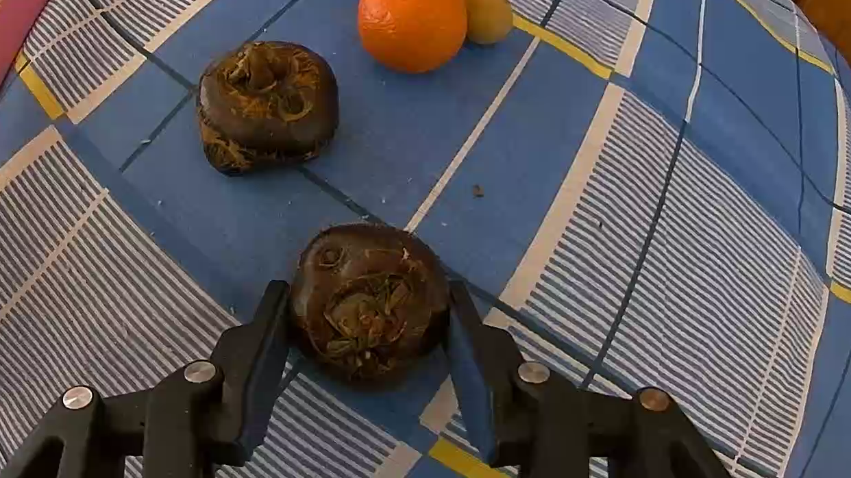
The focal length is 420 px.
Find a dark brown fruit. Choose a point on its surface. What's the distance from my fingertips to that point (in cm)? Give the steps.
Where the fingertips would meet: pixel (369, 296), depth ≈ 12.9 cm
Dark brown fruit: pixel (368, 290), depth ≈ 10.1 cm
Forward = object depth - fingertip depth = 10.1 - 12.9 = -2.8 cm
Right of the fingertips ≈ 0.0 cm
Down from the fingertips ≈ -1.0 cm
Total distance = √(forward² + right² + down²) = √((-2.8)² + 0.0² + (-1.0)²) = 3.0 cm
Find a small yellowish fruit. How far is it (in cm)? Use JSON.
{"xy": [490, 21], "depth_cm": 14.7}
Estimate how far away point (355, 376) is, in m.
0.100
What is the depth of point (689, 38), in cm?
16.2
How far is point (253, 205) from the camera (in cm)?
13.3
